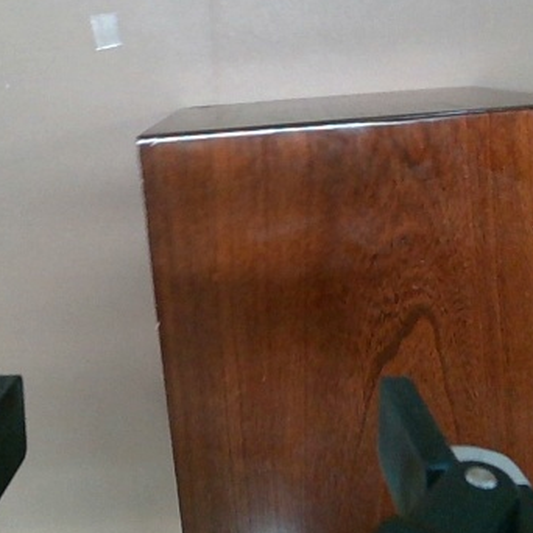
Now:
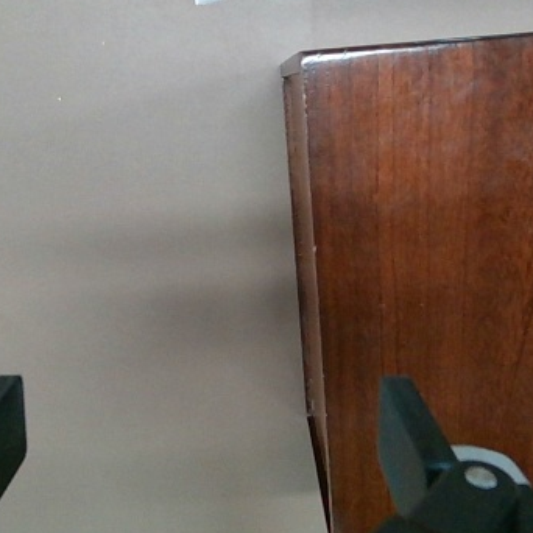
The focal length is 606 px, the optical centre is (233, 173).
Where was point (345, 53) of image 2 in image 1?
[180, 138]
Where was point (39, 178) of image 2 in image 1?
out of view
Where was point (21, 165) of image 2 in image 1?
out of view
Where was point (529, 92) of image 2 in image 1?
[364, 178]
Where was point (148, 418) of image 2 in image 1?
[62, 445]
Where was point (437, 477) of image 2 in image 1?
on the gripper
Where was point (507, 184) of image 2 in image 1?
[344, 266]
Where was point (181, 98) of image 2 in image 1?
[85, 141]
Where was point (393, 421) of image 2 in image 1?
on the gripper
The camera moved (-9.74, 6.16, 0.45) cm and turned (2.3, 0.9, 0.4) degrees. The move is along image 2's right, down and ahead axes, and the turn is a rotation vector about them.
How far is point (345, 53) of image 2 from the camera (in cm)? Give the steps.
Same point in image 1: (180, 138)
Lens distortion: small
With the camera's turn undone = (180, 138) rotated by (-2.3, -0.9, -0.4) degrees = (170, 163)
Shift in x = 170 - 345 = -175 px
Pixels from centre = 170 - 233 = -63 px
Depth = (focal length * move right - pixels from centre * move ahead) / shift = (606 * (-9.74) - (-63) * 0.45) / (-175) = (-5902.44 - (-28.35)) / (-175) = -5874.09 / (-175) = 33.6 cm
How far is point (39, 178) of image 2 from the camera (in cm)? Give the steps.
Same point in image 1: out of view, so can't triangulate
Depth by eye ≈ 55.8 cm
